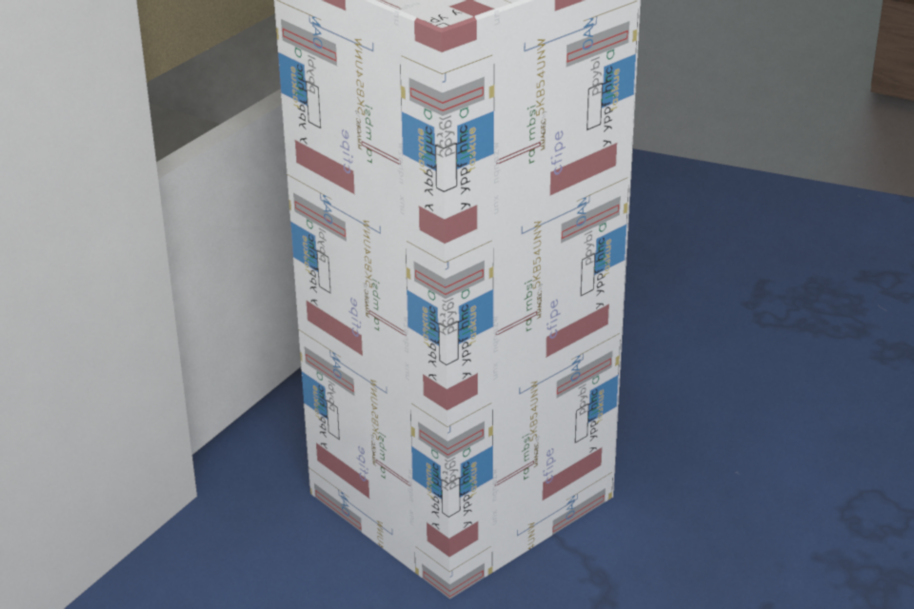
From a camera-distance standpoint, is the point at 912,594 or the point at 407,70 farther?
the point at 912,594

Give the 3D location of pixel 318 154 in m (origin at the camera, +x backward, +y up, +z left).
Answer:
(-0.449, 0.042, 0.039)

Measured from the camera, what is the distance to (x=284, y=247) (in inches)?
21.77

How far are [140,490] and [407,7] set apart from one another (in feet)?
0.620

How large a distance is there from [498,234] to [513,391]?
5.6 centimetres

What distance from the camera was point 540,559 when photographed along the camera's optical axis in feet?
1.646

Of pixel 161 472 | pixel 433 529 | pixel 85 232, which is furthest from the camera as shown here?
pixel 161 472

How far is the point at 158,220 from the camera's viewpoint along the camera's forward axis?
18.59 inches

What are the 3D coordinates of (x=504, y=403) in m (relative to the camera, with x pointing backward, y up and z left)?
(-0.465, -0.029, -0.014)

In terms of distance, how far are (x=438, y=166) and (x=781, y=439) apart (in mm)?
204

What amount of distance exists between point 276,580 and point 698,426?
0.161 meters

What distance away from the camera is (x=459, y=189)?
0.415m

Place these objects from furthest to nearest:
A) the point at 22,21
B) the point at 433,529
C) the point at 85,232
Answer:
the point at 433,529
the point at 85,232
the point at 22,21

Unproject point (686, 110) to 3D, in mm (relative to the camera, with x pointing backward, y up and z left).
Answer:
(-2445, 297, -353)

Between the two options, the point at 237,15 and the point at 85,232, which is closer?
the point at 85,232

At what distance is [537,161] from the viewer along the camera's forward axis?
1.416 ft

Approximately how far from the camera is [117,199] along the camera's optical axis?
0.454 metres

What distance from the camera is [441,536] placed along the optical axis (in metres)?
0.475

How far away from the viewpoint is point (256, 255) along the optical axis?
0.540 meters

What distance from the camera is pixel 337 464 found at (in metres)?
0.508

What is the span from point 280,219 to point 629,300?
15.7 cm

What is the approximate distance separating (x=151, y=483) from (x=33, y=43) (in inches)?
6.22

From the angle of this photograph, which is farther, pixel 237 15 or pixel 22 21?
pixel 237 15
